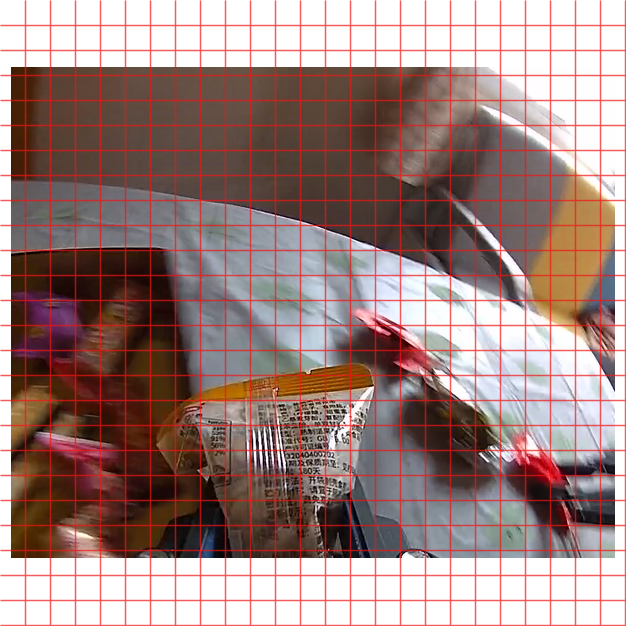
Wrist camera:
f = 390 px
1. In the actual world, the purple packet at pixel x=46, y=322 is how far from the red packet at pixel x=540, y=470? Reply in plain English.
42.8 cm
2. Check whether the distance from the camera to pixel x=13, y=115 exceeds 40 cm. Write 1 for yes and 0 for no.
1
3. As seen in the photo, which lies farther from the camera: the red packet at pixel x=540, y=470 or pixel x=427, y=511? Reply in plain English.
The red packet at pixel x=540, y=470 is further away.
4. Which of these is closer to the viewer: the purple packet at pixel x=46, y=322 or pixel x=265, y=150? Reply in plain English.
The purple packet at pixel x=46, y=322 is closer.
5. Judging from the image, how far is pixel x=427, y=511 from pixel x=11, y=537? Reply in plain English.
Estimated: 27.0 cm.
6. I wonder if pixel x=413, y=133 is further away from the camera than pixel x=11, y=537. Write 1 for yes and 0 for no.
1
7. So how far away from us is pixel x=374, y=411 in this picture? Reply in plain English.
It's about 29.9 cm away.
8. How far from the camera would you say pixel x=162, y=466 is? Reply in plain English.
Pixel x=162, y=466 sits about 18.9 cm away.
